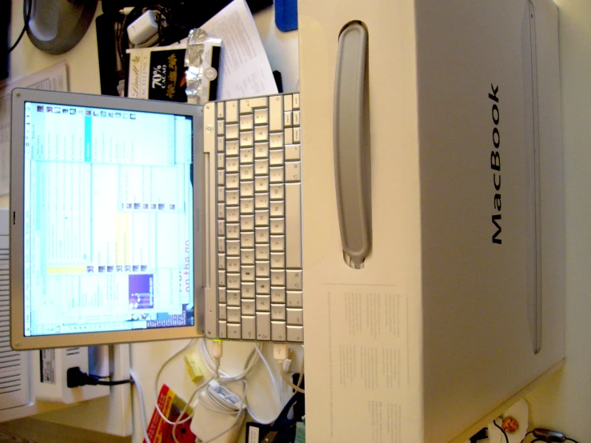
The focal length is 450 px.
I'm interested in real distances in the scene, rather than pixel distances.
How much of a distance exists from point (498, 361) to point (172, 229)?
472 millimetres

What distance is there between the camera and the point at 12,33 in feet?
4.06

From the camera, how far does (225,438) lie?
74 cm

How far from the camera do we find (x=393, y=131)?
36 centimetres

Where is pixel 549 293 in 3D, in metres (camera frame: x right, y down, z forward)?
(0.31, 0.09, 0.54)

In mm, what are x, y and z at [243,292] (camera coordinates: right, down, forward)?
(-76, 103, 659)

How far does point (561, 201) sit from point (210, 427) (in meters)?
0.62

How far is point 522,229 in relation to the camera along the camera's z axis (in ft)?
1.62

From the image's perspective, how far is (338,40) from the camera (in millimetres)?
384

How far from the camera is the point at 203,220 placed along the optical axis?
693 millimetres

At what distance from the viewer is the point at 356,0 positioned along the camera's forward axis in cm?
38

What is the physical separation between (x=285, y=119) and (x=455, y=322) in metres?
0.38

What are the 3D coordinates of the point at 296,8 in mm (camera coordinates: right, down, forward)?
(1, -359, 763)

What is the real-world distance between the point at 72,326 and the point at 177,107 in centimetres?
36

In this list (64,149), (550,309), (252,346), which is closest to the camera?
(550,309)

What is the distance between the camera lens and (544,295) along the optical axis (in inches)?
20.8

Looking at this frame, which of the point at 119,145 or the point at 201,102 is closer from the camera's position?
the point at 119,145

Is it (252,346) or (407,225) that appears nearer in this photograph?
(407,225)

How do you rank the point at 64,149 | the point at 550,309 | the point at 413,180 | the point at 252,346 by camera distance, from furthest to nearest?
the point at 252,346, the point at 64,149, the point at 550,309, the point at 413,180

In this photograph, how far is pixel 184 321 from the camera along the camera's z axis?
69cm

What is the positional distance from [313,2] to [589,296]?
50 cm

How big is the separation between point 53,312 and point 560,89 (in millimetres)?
765

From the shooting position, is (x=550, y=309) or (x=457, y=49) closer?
(x=457, y=49)
